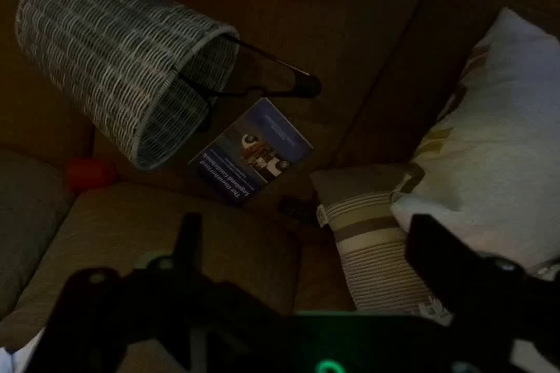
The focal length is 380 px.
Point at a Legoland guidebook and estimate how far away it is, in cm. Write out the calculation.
Position in the image: (254, 150)
Endpoints: (215, 188), (290, 121)
Size in the image = √((290 − 215)² + (188 − 121)²) = 101 px
Actual size ≈ 23.0 cm
Distance = focal length × actual size / size in the image = 380 × 23.0 / 101 = 86.5 cm
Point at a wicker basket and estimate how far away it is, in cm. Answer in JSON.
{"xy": [120, 62], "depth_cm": 55.3}
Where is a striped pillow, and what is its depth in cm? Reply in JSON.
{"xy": [374, 249], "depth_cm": 70.7}
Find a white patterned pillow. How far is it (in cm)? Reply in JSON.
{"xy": [488, 140], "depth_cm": 55.4}
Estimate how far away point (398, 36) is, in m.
0.686
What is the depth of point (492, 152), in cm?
54.2
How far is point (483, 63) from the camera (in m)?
0.640
